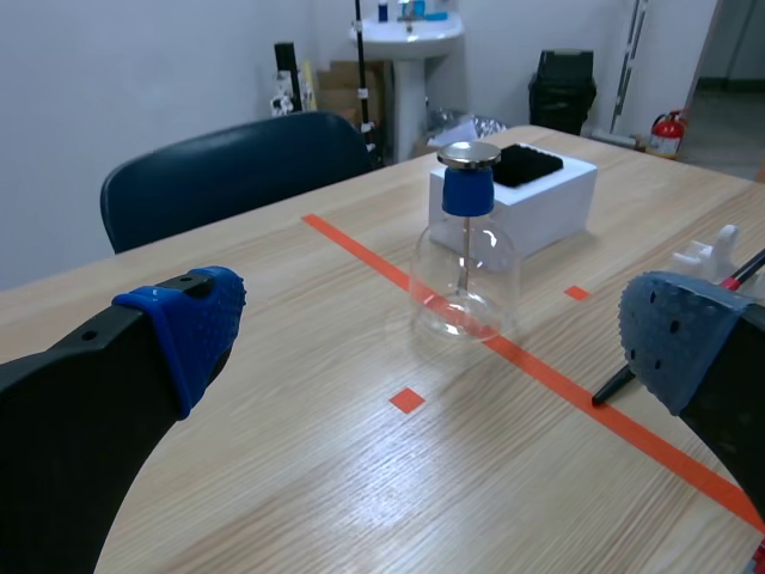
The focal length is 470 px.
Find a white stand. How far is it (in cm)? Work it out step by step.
Pixel: (410, 71)
Endpoints: (395, 111), (426, 110)
Span in pixels = √((426 - 395)² + (111 - 110)²) = 31 px
Physical span ≈ 17.3 cm
Distance = focal length · physical span / span in pixels = 470 · 17.3 / 31 = 262.3 cm
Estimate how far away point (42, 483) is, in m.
0.061
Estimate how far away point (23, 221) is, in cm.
115.2
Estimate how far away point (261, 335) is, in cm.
41.8
